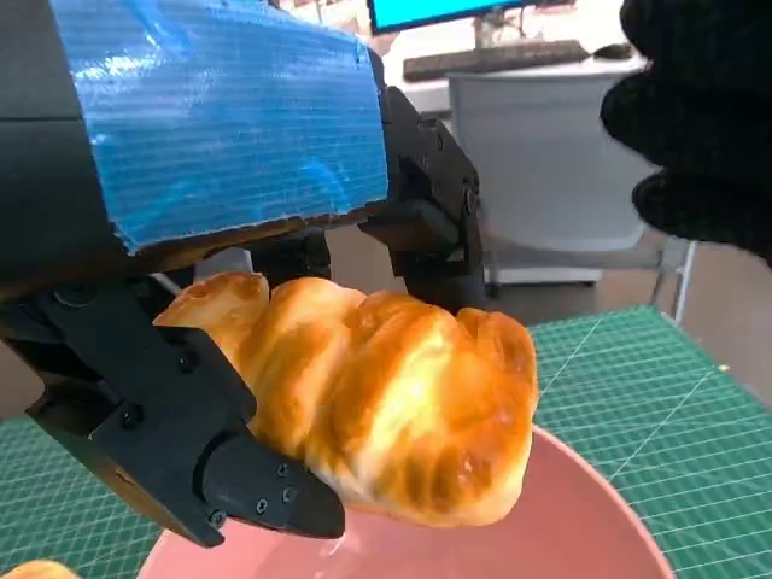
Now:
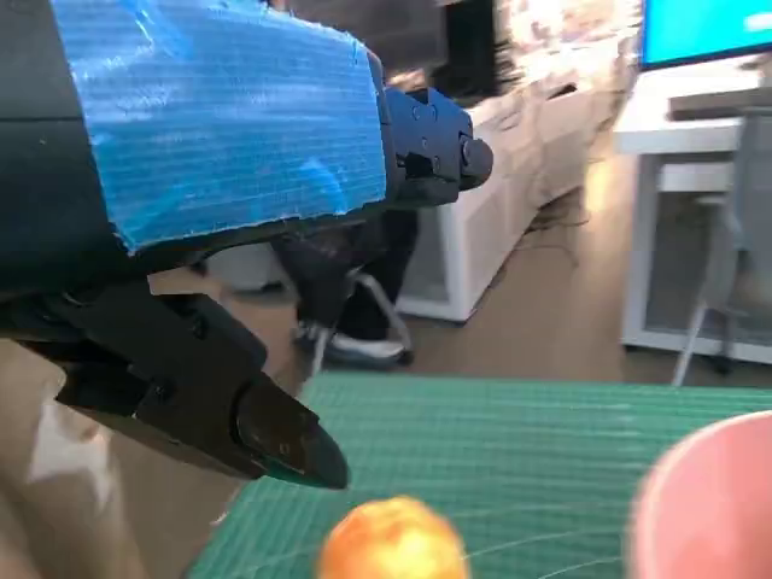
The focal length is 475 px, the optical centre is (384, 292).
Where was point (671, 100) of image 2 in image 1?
[405, 62]
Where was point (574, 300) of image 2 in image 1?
[373, 252]
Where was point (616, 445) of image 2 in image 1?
hidden
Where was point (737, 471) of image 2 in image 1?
hidden
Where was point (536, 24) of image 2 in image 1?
out of view
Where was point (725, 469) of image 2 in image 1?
hidden
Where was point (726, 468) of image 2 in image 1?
hidden
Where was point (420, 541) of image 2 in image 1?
out of view
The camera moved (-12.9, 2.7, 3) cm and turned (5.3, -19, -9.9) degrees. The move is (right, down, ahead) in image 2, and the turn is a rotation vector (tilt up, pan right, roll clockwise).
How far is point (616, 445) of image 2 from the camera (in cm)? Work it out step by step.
Match in image 1: hidden, so can't triangulate
Depth by eye: about 33.2 cm
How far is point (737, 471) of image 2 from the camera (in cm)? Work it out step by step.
Match in image 1: hidden, so can't triangulate
Depth by eye: about 21.2 cm
